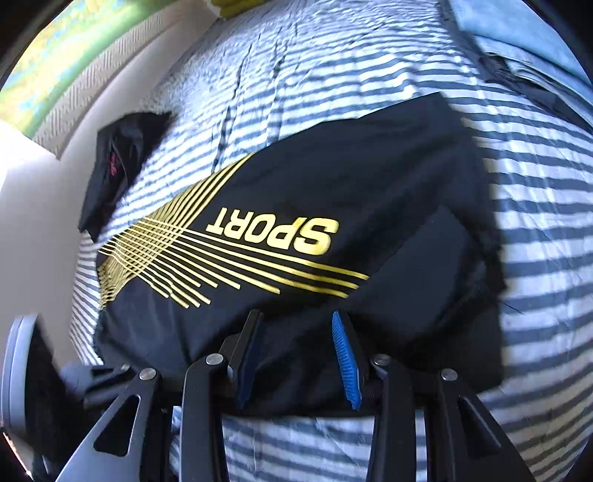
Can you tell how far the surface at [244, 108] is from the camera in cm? 23.3
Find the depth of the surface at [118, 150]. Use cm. 30.0
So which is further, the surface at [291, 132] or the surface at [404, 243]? surface at [291, 132]
